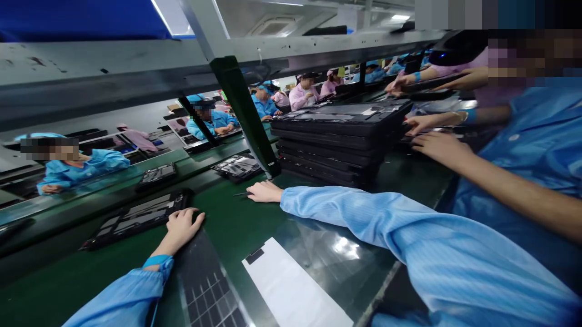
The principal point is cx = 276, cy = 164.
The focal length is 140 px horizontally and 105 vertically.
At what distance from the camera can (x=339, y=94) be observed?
1.725 m

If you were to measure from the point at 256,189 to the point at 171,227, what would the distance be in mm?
231

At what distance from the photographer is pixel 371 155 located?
0.240 metres

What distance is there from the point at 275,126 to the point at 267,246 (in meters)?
0.341

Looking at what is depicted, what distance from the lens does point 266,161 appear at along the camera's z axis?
42.9 centimetres

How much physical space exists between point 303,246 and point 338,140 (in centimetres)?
26.3

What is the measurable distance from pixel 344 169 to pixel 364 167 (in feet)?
0.127

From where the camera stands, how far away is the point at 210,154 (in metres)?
0.983

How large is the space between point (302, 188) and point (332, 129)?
0.175 metres

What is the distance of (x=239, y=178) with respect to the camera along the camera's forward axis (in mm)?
512

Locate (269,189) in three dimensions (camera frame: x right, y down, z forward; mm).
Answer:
(-18, 90, 379)

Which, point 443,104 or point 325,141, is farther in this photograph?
point 443,104

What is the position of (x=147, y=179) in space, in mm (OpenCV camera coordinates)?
(-643, 102, 705)

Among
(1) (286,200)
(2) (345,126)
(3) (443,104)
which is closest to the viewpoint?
(2) (345,126)

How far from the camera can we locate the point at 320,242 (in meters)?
0.260

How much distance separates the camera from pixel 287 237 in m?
0.279

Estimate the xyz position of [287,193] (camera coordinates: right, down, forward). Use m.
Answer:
(0.026, 0.087, 0.322)

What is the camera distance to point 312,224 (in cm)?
30.2

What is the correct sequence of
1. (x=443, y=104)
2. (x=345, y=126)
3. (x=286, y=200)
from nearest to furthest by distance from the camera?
(x=345, y=126) → (x=286, y=200) → (x=443, y=104)

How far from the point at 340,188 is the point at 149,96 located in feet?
3.322

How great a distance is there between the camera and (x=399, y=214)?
0.614ft

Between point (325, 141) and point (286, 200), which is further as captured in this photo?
point (286, 200)

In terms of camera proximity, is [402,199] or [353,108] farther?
[353,108]
